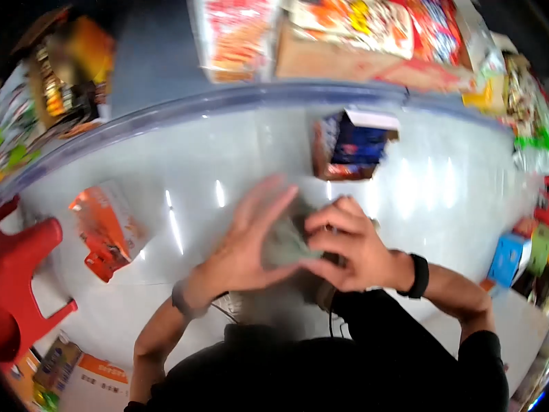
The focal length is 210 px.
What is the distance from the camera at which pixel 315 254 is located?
0.22 m

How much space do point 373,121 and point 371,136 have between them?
2.62 inches

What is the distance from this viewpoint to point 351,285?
0.22m

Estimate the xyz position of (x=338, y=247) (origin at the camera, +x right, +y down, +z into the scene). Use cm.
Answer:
(6.5, 4.2, 20.5)

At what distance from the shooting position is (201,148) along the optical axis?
1.380ft

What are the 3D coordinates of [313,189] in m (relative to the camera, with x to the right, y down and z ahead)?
(0.092, -0.040, 0.490)

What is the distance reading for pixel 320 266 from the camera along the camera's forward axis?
0.23m

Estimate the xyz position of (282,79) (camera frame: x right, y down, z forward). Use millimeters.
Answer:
(11, -182, 266)

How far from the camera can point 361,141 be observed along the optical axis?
0.36 meters

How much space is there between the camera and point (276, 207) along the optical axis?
0.746 feet

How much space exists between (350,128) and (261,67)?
0.20m

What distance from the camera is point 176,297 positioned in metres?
0.27

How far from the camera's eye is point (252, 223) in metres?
0.24

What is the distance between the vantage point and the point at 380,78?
0.840 ft
